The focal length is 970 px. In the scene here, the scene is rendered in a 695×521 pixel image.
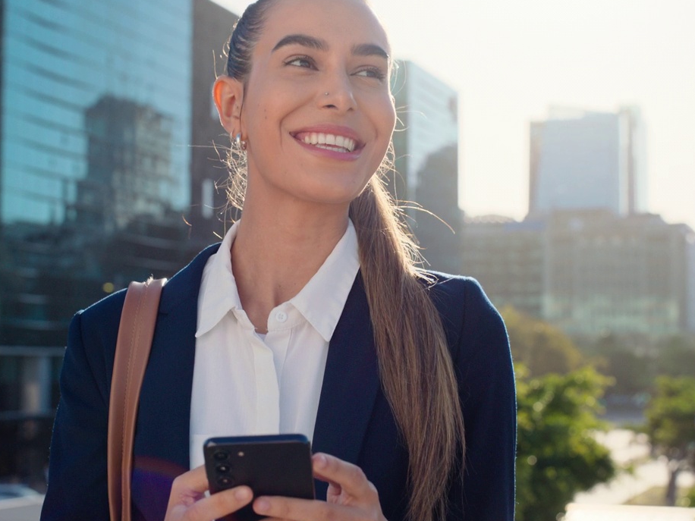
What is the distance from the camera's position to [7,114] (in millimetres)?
41077

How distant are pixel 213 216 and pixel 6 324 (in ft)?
133

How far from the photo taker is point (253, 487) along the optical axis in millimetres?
1289

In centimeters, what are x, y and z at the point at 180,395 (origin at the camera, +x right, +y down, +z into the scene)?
(-29, 24, 171)

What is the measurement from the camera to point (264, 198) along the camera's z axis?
182 cm

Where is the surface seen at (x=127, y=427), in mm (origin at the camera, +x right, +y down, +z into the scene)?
(-382, 291, 1681)

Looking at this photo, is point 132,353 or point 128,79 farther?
point 128,79

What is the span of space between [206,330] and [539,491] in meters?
18.1

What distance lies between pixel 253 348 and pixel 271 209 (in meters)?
0.27

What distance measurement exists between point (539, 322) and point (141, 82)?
40.5m

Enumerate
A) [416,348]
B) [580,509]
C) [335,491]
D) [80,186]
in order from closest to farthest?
[335,491] < [416,348] < [580,509] < [80,186]

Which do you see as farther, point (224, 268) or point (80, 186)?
point (80, 186)

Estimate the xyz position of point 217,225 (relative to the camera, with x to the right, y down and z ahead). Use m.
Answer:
(-0.37, -0.10, 2.75)

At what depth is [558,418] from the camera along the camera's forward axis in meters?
20.0

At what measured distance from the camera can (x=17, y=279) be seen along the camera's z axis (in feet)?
133

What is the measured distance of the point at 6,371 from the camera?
42438 millimetres

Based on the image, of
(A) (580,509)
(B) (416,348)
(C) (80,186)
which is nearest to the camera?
(B) (416,348)

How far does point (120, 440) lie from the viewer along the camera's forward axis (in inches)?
66.4

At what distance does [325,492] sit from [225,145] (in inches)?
47.4

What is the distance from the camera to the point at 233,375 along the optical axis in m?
1.76

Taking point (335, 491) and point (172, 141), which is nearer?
point (335, 491)

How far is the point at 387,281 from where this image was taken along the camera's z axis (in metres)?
1.78

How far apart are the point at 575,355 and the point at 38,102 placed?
4288 centimetres
